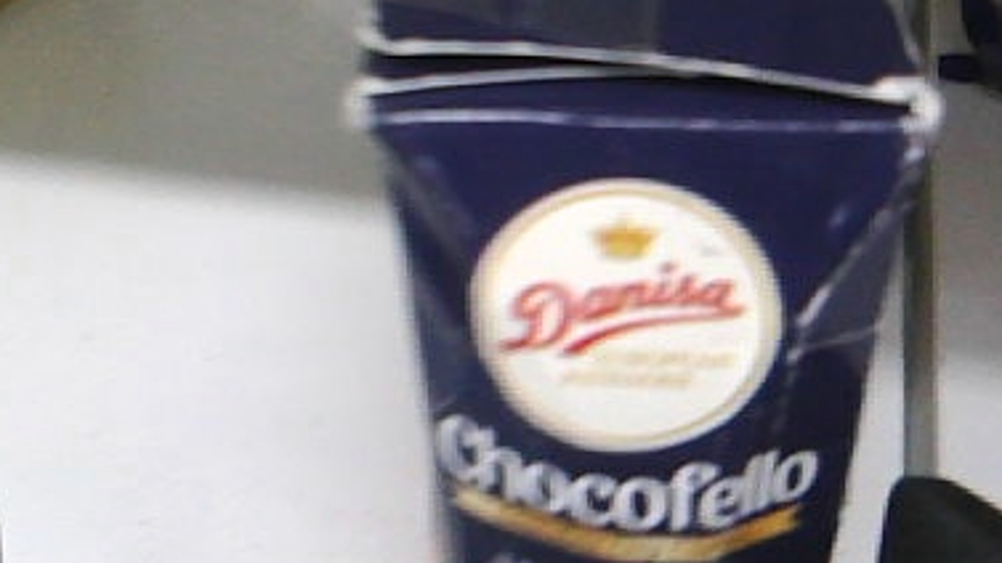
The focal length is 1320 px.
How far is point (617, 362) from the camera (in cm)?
10.5
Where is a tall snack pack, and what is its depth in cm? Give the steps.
Location: (644, 99)
Edge pixels: (404, 254), (875, 319)
Size in pixels = sqrt((875 - 404)^2 + (319 - 254)^2) = 475 px
Physical size: about 3.7 cm
Distance = focal length * physical size / size in pixels = 1320 * 3.7 / 475 = 10.3 cm
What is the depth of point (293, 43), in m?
0.366
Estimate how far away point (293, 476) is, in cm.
23.0
